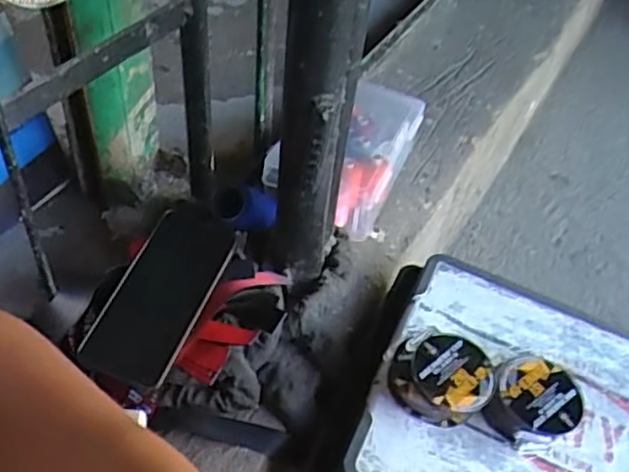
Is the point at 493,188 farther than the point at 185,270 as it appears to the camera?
Yes

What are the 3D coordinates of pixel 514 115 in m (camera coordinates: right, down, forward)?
(0.305, -0.184, 1.015)

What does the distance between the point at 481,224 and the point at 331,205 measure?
1.544 ft

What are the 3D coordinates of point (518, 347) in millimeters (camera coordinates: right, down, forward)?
(203, 112, 665)

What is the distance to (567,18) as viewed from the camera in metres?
1.100

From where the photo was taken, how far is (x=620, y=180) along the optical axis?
116.5cm

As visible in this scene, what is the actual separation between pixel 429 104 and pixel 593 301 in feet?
1.225

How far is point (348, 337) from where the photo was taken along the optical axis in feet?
2.274

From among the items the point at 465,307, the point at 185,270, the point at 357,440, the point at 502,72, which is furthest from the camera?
the point at 502,72

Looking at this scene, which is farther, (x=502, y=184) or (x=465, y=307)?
(x=502, y=184)

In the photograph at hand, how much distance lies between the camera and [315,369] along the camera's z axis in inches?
26.08

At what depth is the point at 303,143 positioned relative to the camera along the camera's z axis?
21.67 inches

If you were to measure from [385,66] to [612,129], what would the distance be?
1.744 feet

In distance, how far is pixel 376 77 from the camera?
101.1 centimetres

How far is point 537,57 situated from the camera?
105.0cm

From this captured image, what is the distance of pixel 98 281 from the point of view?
25.01 inches

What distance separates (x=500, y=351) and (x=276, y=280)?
232 mm

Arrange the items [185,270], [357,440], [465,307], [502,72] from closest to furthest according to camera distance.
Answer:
[357,440] < [465,307] < [185,270] < [502,72]

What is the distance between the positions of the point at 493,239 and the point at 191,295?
19.33 inches

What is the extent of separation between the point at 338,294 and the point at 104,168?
0.302 meters

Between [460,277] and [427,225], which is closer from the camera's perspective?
[460,277]

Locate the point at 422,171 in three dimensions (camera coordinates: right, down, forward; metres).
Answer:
(0.141, -0.084, 0.866)

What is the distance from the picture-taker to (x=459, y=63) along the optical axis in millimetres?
1028
